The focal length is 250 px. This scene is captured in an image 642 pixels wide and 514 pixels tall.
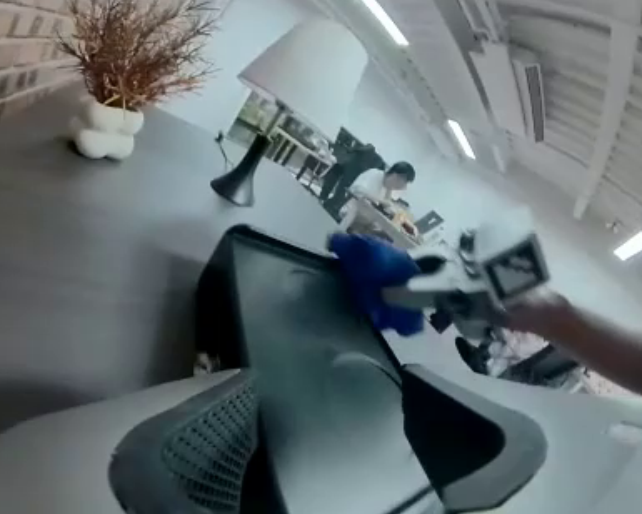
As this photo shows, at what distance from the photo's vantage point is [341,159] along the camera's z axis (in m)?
2.366

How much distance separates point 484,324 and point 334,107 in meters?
0.388

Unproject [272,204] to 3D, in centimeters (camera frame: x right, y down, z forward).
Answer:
(-11.5, -12.4, 58.4)

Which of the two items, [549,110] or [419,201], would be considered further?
[419,201]

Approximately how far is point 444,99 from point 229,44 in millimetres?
3320

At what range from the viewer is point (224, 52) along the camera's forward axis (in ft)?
8.193

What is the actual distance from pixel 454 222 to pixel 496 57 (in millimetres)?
3043

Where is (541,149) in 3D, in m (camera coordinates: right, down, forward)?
(3.393, -1.596, 2.908)

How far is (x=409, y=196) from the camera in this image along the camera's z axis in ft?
15.983

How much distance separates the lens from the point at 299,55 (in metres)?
0.318

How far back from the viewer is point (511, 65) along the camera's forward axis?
5.551 feet

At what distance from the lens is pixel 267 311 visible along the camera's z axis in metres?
0.187

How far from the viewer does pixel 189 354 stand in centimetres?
19.0

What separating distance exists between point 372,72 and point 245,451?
4510 millimetres

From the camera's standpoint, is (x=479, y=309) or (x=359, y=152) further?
(x=359, y=152)

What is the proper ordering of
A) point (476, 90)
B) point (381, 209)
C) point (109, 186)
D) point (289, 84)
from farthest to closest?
1. point (476, 90)
2. point (381, 209)
3. point (289, 84)
4. point (109, 186)

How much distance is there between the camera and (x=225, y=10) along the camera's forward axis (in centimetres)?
213.3
